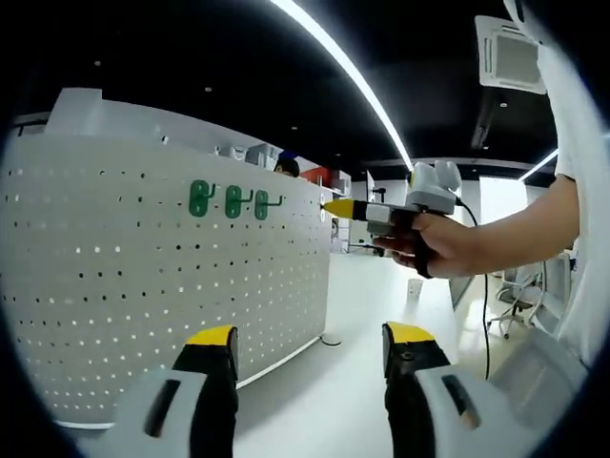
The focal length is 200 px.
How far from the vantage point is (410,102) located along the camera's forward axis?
225.3 centimetres

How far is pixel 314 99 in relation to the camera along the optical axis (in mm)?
2376

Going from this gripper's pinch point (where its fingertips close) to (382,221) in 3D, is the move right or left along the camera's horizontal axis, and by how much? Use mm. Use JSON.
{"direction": "right", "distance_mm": 95}

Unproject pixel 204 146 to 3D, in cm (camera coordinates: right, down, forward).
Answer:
(-145.9, -122.0, 238.6)

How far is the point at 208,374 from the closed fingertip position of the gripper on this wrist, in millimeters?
79

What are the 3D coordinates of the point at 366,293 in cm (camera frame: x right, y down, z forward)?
(25.8, 26.6, 83.9)

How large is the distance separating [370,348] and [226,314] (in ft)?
1.150

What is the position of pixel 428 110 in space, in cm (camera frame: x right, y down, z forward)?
(189.4, -193.3, 231.6)

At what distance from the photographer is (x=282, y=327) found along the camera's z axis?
357 millimetres

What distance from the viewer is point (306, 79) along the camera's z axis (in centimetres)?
196.0

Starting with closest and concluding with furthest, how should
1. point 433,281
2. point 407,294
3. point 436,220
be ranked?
point 436,220, point 407,294, point 433,281

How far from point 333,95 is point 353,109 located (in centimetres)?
45.0

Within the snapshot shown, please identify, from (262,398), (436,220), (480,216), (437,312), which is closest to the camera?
(436,220)

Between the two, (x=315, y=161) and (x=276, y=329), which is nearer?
(x=276, y=329)

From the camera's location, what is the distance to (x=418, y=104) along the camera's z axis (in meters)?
2.242

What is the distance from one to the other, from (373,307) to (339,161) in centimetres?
445.1

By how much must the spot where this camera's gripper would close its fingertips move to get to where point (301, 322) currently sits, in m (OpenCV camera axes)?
(-0.011, 0.142, 0.284)

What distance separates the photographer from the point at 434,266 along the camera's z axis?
237 millimetres

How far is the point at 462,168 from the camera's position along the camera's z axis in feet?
12.834

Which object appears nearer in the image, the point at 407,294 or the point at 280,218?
the point at 280,218

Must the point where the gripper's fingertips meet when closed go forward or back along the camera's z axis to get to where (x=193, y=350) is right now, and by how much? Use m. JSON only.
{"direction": "back", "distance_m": 0.057}

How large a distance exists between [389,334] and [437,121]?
12.589 feet

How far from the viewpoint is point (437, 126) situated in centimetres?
270.3

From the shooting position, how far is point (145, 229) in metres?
0.164

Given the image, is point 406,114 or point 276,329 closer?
point 276,329

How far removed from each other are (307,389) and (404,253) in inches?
11.38

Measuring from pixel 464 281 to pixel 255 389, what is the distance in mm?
868
